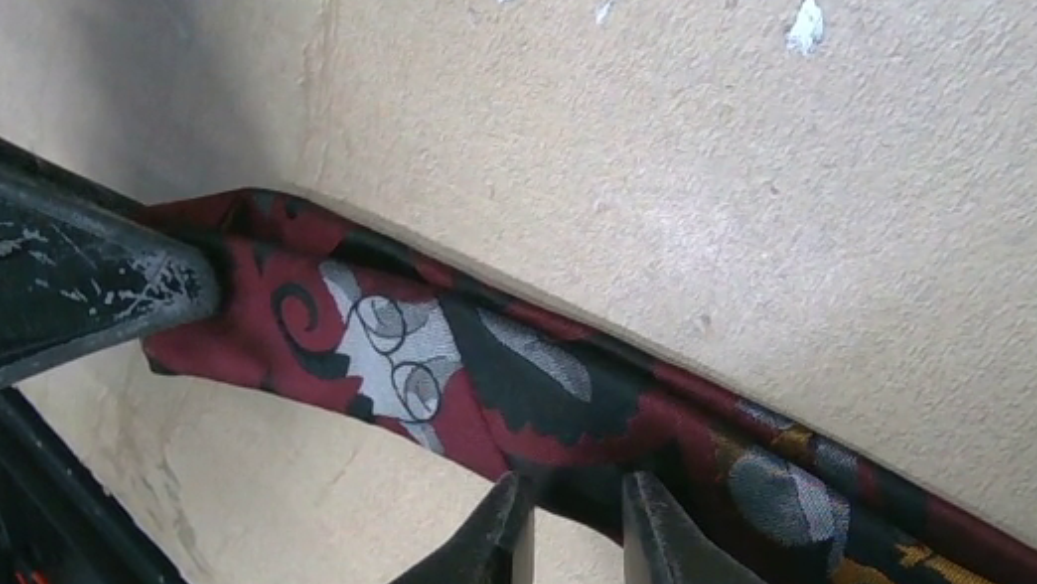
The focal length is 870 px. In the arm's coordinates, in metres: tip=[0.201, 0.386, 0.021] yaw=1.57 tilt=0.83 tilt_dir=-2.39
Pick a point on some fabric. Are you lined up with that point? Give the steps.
Fabric: at (358, 328)
Where the gripper would land, going straight down: (587, 485)
Error right in the image ≈ -0.053 m
Error up in the image ≈ 0.021 m
Image right, in the arm's axes = (cos(yaw), sin(yaw)) = (cos(1.57), sin(1.57)) = (0.001, 1.000)
Image up, in the arm's axes = (-sin(yaw), cos(yaw)) = (-1.000, 0.001)
Move = error right · image right + error up · image up = -0.053 · (0.001, 1.000) + 0.021 · (-1.000, 0.001) = (-0.021, -0.053) m
Goal = tip + move = (0.201, 0.386) + (-0.021, -0.053) = (0.180, 0.333) m
Distance to move = √((-0.021)² + (-0.053)²) = 0.057 m
Lined up (within 0.02 m)? 0.057 ≥ 0.02, so no
